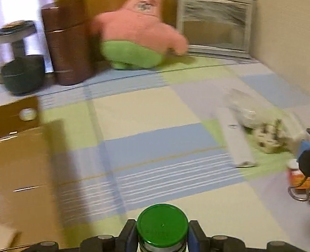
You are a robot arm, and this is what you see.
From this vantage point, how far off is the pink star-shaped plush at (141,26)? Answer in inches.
I'd estimate 22.0 in.
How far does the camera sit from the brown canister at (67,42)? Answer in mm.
It's roughly 540 mm from the lens.
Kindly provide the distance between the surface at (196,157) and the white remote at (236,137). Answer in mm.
Around 74 mm.
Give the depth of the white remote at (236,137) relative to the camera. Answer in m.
I'd estimate 0.398 m.
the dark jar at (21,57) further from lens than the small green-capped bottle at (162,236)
yes
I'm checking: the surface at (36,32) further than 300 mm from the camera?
yes
